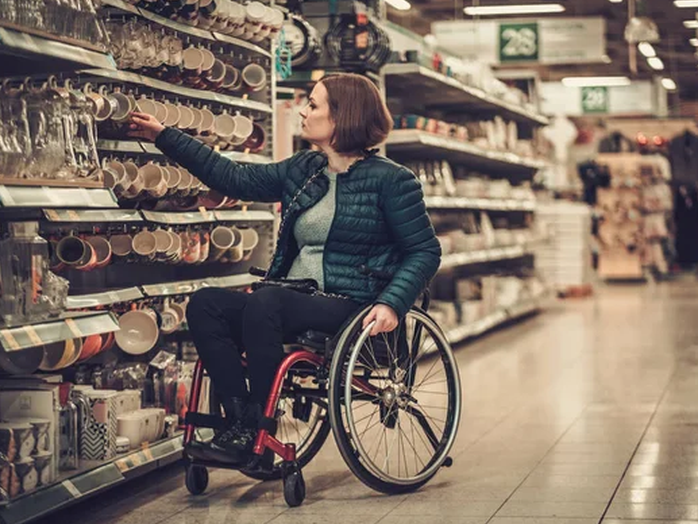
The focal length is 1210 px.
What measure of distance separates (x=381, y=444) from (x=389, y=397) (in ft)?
3.17

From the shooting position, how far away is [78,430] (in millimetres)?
3726

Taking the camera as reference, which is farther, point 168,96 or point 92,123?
point 168,96

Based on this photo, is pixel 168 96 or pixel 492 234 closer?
pixel 168 96

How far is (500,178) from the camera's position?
11383 mm

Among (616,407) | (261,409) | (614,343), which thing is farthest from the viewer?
(614,343)

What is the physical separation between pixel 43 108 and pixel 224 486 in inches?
58.5

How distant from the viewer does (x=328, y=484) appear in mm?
4122

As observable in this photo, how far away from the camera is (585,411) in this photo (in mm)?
5640

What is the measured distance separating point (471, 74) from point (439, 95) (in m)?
0.29

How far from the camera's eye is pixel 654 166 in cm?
1609

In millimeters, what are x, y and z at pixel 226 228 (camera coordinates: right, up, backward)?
(-502, 135, -4944)

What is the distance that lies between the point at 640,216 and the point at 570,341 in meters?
7.51

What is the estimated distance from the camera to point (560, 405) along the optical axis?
5.83 metres

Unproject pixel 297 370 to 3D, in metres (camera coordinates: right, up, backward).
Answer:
(-0.16, -0.35, -3.85)

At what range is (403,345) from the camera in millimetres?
3986

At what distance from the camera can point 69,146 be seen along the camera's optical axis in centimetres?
345

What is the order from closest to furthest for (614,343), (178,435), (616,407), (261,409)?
1. (261,409)
2. (178,435)
3. (616,407)
4. (614,343)

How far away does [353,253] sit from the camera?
3926mm

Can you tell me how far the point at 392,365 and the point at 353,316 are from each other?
286 mm

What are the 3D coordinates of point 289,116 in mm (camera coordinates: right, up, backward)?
(-282, 689, -5739)

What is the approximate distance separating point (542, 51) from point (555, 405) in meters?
9.87

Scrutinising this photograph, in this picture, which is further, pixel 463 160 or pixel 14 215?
pixel 463 160
